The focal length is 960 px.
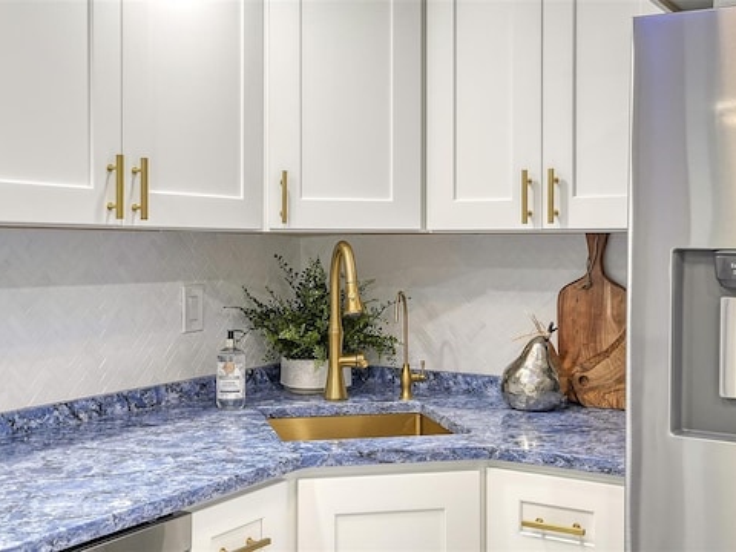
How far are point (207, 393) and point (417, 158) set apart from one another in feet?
2.81

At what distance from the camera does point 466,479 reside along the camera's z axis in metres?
2.06

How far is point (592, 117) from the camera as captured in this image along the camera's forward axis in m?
2.21

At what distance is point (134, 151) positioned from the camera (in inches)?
77.2

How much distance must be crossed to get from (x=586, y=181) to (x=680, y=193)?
26.5 inches

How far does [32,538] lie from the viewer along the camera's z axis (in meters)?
1.41

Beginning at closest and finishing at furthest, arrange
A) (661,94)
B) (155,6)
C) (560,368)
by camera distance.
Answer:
1. (661,94)
2. (155,6)
3. (560,368)

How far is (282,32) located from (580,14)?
70 cm

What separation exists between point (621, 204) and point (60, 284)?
130 centimetres

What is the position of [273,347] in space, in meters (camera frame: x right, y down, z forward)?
(-0.28, 0.21, 2.80)

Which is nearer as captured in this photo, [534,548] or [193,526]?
[193,526]

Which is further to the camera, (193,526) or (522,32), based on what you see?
(522,32)

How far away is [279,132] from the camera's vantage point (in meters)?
2.31

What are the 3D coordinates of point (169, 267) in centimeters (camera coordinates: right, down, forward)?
(-52, -2, 252)

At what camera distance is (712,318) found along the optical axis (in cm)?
154

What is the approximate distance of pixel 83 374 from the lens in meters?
2.28

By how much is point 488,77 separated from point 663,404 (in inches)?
41.4

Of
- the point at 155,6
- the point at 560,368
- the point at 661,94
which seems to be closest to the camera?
the point at 661,94

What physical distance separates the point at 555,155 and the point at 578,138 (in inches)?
2.6

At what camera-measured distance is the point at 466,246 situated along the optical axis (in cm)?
275

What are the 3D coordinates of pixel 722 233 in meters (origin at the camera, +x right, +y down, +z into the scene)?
(0.56, -0.07, 1.52)

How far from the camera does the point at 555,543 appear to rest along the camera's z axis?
6.60 ft

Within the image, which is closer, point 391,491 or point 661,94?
point 661,94
